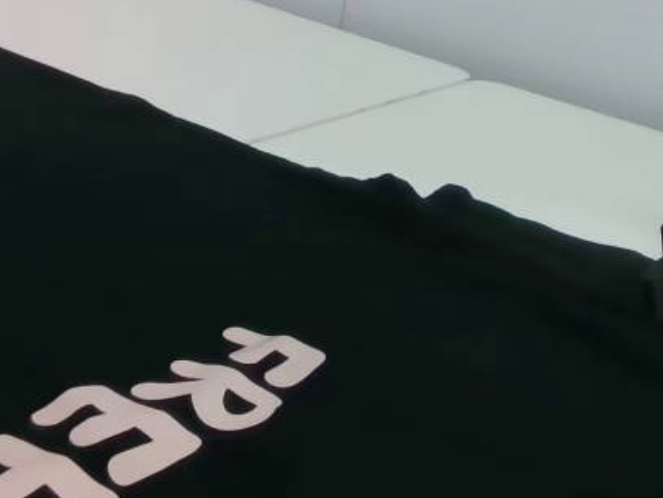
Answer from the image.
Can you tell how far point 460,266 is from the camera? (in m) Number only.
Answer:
0.497
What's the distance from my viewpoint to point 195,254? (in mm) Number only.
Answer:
471
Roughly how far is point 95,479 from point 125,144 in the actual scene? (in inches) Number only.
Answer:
12.0
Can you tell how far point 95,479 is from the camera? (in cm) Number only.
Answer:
31.5
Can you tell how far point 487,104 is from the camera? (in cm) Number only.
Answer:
82.9
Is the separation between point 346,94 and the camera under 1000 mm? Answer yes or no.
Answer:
yes
